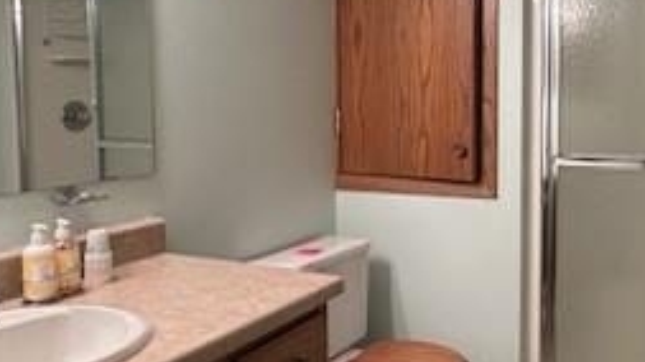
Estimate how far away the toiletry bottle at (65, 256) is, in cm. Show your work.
Opposite edges: (63, 217), (70, 295)
Real span: about 15.9 cm
Span in pixels = sqrt((70 - 63)^2 + (295 - 217)^2) = 78 px
Focal length: about 710 px
Distance from the camera = focal length * real span / span in pixels = 710 * 15.9 / 78 = 144.7 cm
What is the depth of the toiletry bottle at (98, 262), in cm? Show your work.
Opposite edges: (98, 228), (98, 288)
Real span: about 12.7 cm
Span in pixels = 288 - 228 = 60 px
Distance from the camera = focal length * real span / span in pixels = 710 * 12.7 / 60 = 150.3 cm
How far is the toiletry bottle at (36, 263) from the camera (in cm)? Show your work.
Opposite edges: (36, 222), (40, 303)
Real span: about 15.8 cm
Span in pixels = sqrt((40 - 36)^2 + (303 - 222)^2) = 81 px
Distance from the camera = focal length * real span / span in pixels = 710 * 15.8 / 81 = 138.5 cm
